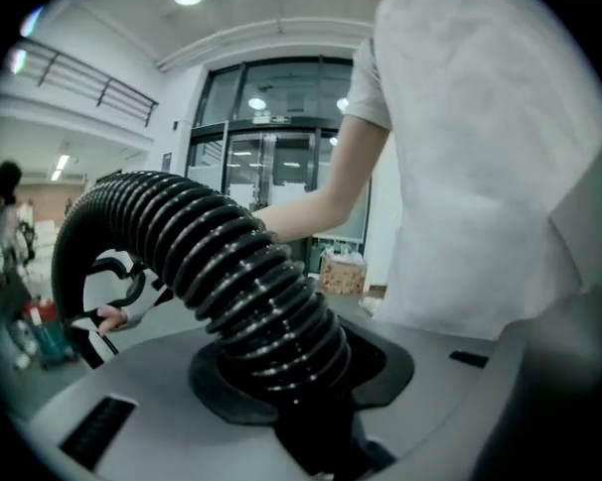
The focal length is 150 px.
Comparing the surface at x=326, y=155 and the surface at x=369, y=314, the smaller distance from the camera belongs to the surface at x=369, y=314.
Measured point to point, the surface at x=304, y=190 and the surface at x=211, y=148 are two hundred nine centimetres apart.
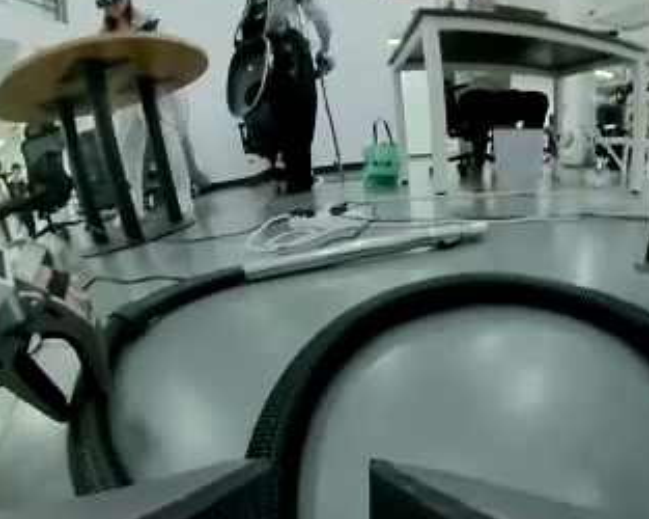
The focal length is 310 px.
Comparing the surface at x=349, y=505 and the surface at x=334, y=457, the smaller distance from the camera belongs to the surface at x=349, y=505.
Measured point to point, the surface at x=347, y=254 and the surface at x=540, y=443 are forty-five centimetres apart.
